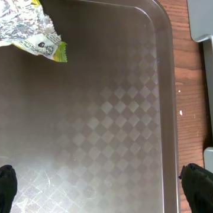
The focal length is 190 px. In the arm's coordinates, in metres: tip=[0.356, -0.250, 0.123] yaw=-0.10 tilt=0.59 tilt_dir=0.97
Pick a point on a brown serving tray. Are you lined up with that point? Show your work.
Brown serving tray: pixel (85, 119)
Going straight down, the gripper lands at: (62, 142)
Offset right in the image ≈ 0.027 m
Offset up in the image ≈ 0.026 m
Image right, in the arm's axes = (cos(yaw), sin(yaw)) = (cos(-0.10), sin(-0.10)) = (0.995, -0.100)
Image up, in the arm's axes = (-sin(yaw), cos(yaw)) = (0.100, 0.995)
Move = offset right × image right + offset up × image up = 0.027 × (0.995, -0.100) + 0.026 × (0.100, 0.995) = (0.029, 0.023) m
Target = tip + move = (0.356, -0.250) + (0.029, 0.023) = (0.385, -0.227) m
Distance to move = √(0.029² + 0.023²) = 0.037 m
Lined up (within 0.02 m)? 0.037 ≥ 0.02, so no
